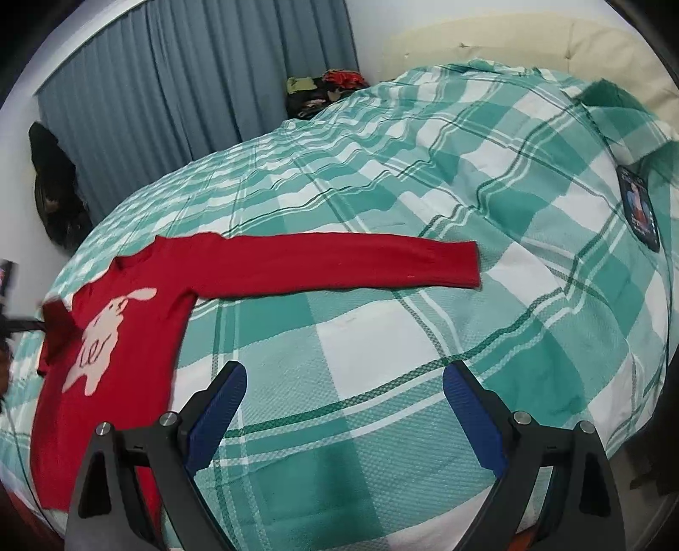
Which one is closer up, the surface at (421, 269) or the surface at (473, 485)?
the surface at (473, 485)
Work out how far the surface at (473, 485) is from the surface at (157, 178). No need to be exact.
about 272 cm
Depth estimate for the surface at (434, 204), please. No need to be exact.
about 33 cm
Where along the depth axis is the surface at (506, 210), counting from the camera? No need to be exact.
about 27 cm
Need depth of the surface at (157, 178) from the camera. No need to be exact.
about 182 cm
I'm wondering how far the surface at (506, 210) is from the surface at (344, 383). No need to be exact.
about 27 cm
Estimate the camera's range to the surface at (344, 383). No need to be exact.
about 18 cm
